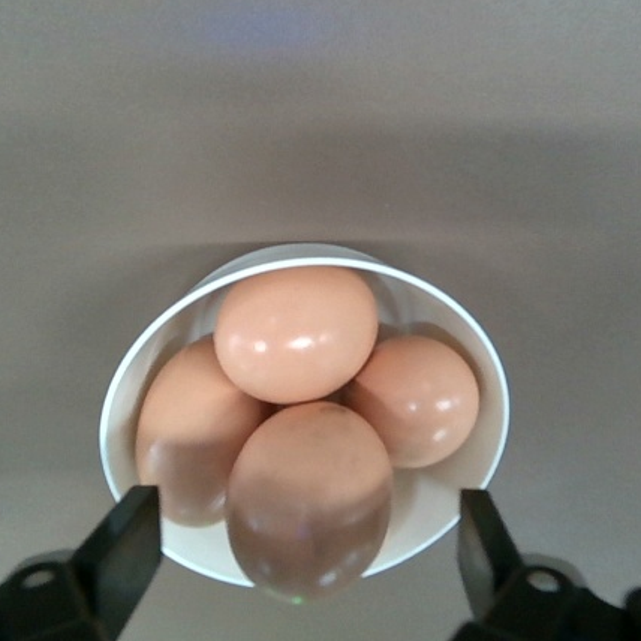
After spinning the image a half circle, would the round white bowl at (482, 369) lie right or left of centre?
left

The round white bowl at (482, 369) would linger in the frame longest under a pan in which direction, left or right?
right

